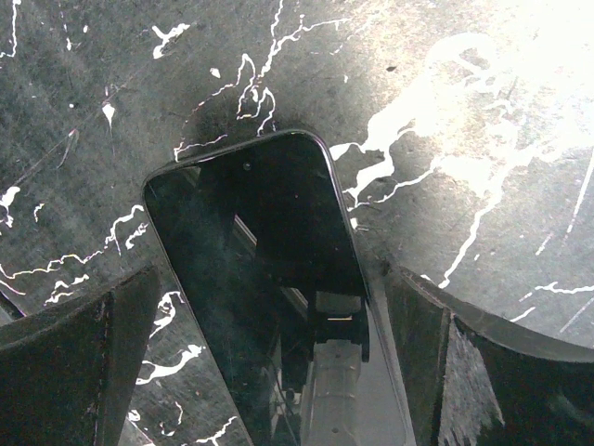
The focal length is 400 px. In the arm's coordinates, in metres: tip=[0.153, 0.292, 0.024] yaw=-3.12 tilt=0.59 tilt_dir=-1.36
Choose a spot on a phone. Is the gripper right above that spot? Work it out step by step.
Phone: pixel (246, 208)
Spot straight below the gripper: (271, 273)
Error right in the image ≈ -0.008 m
Error up in the image ≈ 0.025 m
Image right, in the arm's axes = (cos(yaw), sin(yaw)) = (cos(-3.12), sin(-3.12)) = (-1.000, -0.022)
Image up, in the arm's axes = (-sin(yaw), cos(yaw)) = (0.022, -1.000)
Move = error right × image right + error up × image up = -0.008 × (-1.000, -0.022) + 0.025 × (0.022, -1.000) = (0.009, -0.025) m
Target = tip + move = (0.153, 0.292) + (0.009, -0.025) = (0.162, 0.267) m
Length of the move = √(0.009² + (-0.025)²) = 0.027 m
Lined up (within 0.02 m)? 0.027 ≥ 0.02, so no
